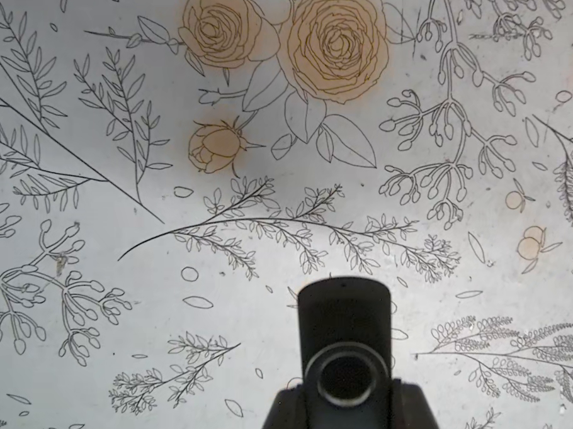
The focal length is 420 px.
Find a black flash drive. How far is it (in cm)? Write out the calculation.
Pixel: (341, 327)
Edges: (305, 400), (389, 399)
Size in pixels = √((389 − 305)² + (400 − 399)²) = 84 px
Real size ≈ 1.7 cm
Distance from the camera = focal length × real size ÷ size in pixels = 420 × 1.7 ÷ 84 = 8.5 cm
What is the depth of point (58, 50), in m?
0.146
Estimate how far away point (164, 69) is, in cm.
14.9
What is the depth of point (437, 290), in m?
0.171
